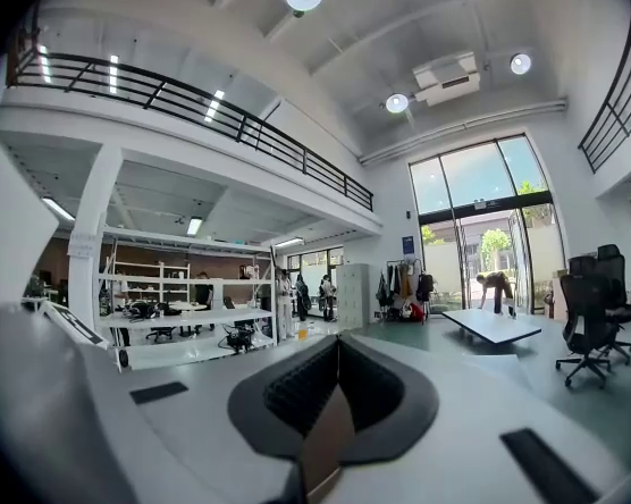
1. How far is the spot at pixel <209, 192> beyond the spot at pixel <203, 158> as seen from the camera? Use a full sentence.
The depth gap between the spot at pixel <203, 158> and the farther spot at pixel <209, 192> is 0.98 m.
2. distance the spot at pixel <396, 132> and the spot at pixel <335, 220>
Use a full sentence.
The Euclidean distance from the spot at pixel <396, 132> to the spot at pixel <335, 220> measures 3.84 m.
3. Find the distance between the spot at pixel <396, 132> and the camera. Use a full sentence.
The distance between the lens and the spot at pixel <396, 132> is 4.39 m.
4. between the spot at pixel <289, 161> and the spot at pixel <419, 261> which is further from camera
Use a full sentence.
Between the spot at pixel <419, 261> and the spot at pixel <289, 161>, the one that lies farther from the camera is the spot at pixel <419, 261>.
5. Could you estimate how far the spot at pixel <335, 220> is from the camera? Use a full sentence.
From where the picture was taken, the spot at pixel <335, 220> is about 3.64 m away.
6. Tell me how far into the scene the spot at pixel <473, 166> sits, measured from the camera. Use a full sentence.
The camera's distance to the spot at pixel <473, 166> comes out to 3.17 m.
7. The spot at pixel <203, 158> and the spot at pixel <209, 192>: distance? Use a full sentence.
From the spot at pixel <203, 158> to the spot at pixel <209, 192> it is 1.11 m.
